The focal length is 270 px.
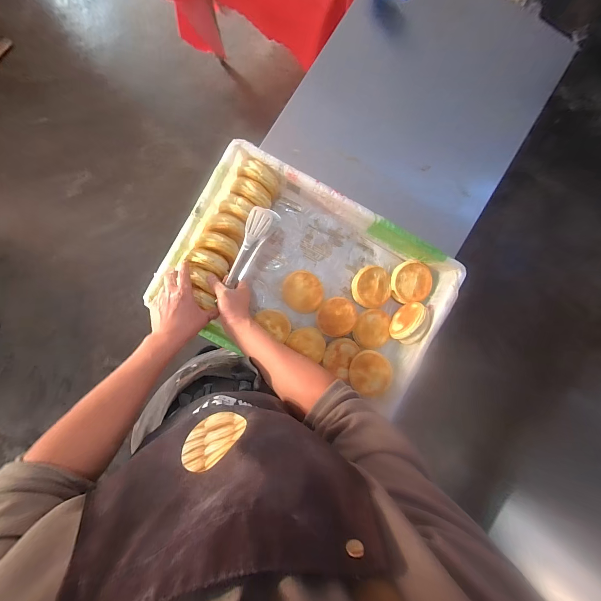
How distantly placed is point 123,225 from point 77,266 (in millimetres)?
340

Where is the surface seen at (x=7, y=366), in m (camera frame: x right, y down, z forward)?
(-1.553, 0.351, 1.436)

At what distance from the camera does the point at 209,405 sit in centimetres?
37.7

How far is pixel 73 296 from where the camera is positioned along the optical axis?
5.075 feet

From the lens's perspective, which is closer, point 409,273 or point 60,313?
point 409,273

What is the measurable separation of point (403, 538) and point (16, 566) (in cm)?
29.8

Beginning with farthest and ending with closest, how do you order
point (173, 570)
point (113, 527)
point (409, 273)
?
point (409, 273) → point (113, 527) → point (173, 570)

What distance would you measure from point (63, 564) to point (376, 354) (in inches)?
22.28

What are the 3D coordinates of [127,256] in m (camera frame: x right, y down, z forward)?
(-1.047, -0.269, 1.636)

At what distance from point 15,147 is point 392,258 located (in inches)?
68.30

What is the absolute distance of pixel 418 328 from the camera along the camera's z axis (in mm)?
618

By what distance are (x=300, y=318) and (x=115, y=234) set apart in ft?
4.798

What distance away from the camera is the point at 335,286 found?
0.707 meters

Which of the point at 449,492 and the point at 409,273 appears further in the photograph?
the point at 449,492

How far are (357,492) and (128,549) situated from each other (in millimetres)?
195

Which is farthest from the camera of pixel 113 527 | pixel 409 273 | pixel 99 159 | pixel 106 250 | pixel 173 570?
pixel 106 250

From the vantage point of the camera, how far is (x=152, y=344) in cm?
45.6

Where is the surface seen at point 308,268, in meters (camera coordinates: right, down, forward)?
(0.020, -0.082, 0.701)

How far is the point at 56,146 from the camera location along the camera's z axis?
1.309 metres

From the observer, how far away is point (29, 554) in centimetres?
21.6

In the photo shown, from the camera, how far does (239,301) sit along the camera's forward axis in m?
0.546

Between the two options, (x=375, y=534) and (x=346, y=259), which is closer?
(x=375, y=534)

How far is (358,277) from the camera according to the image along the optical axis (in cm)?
66.8
